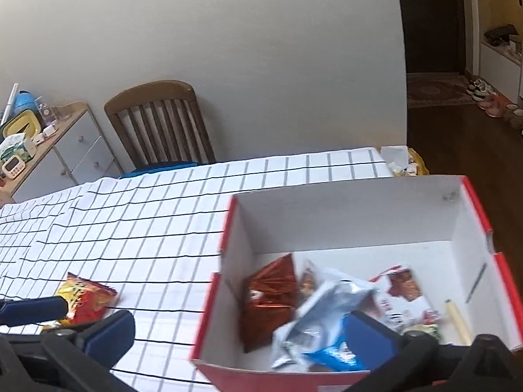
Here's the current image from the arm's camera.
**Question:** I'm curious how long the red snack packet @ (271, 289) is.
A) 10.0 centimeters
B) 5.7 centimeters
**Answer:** A

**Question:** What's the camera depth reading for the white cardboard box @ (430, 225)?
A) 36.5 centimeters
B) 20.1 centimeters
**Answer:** A

